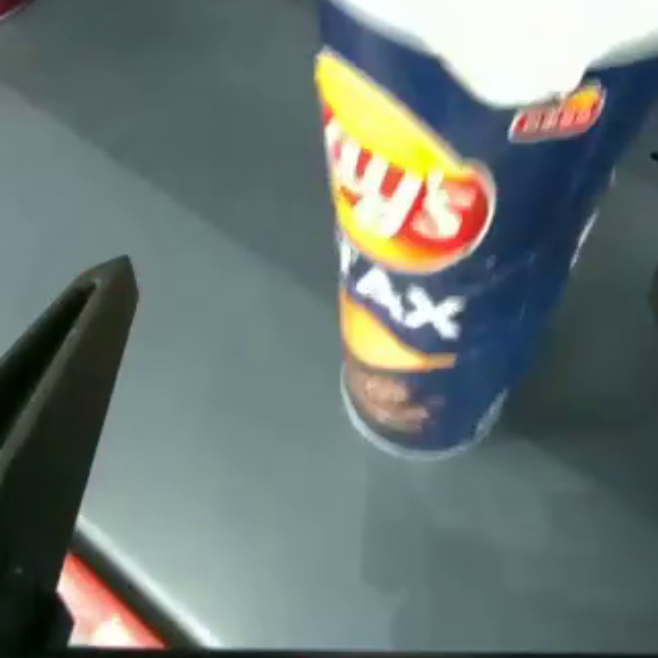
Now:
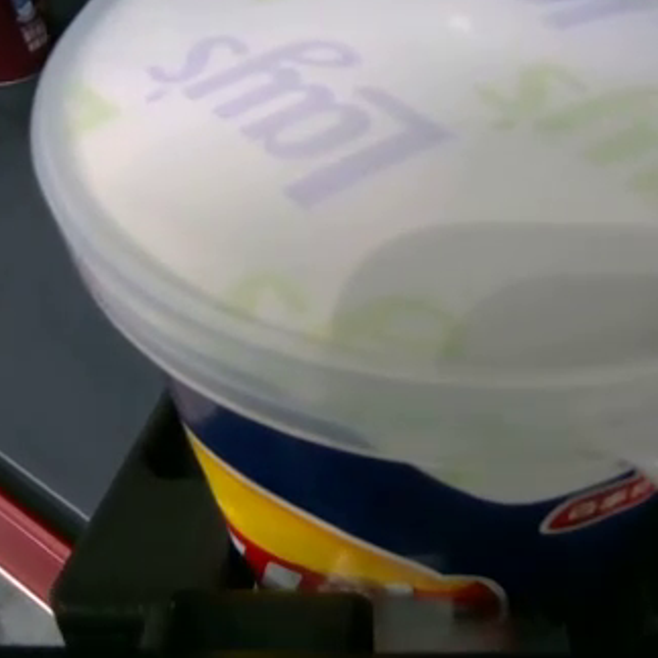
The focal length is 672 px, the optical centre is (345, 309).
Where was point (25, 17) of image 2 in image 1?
out of view
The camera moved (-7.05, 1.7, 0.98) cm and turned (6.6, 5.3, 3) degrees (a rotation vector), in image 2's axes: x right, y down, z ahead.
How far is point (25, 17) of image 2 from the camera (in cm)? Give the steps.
Same point in image 1: out of view, so can't triangulate
Depth by eye ≈ 36.6 cm
